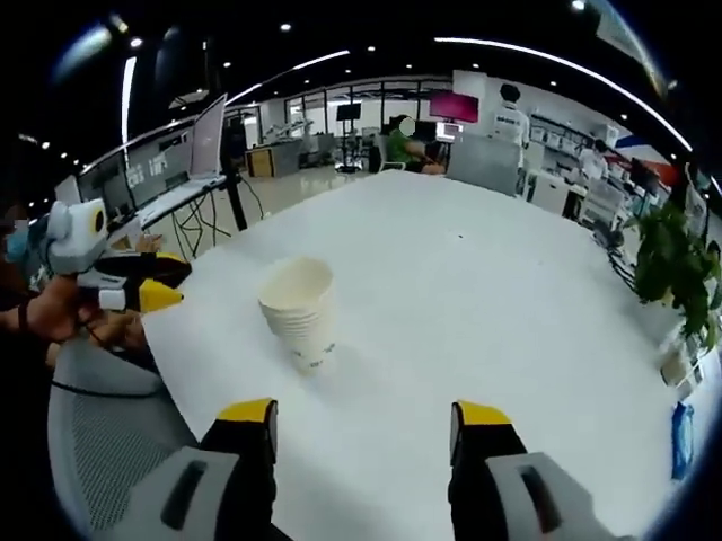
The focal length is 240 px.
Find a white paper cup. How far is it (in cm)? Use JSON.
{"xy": [297, 298], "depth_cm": 19.4}
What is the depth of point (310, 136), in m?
4.16
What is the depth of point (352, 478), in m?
0.16
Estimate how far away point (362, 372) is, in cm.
25.6
